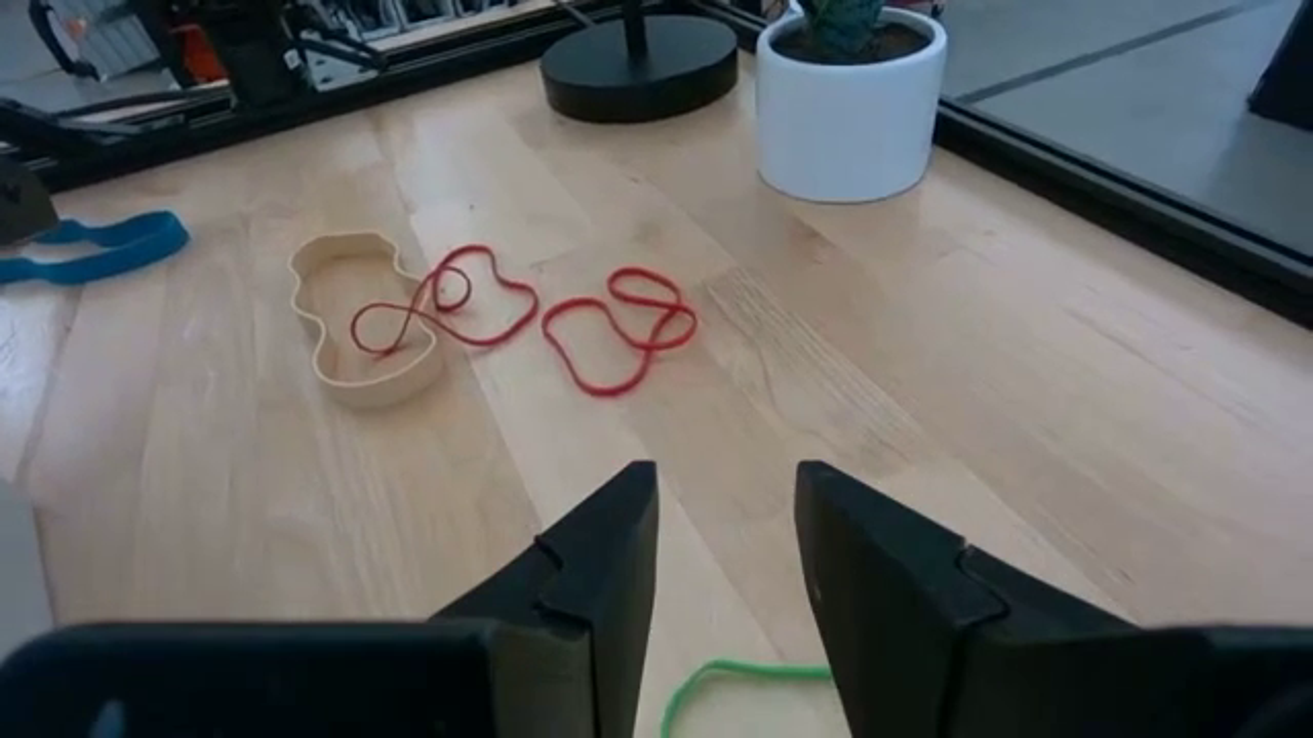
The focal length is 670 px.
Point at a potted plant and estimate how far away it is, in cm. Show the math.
Location: (850, 58)
Endpoints: (758, 101), (936, 101)
Size in the image = 936 - 758 = 178 px
Physical size ~ 9.1 cm
Depth = focal length * physical size / size in the image = 670 * 9.1 / 178 = 34.3 cm
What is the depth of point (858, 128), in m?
0.334
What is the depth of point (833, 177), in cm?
35.4
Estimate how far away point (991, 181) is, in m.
0.364
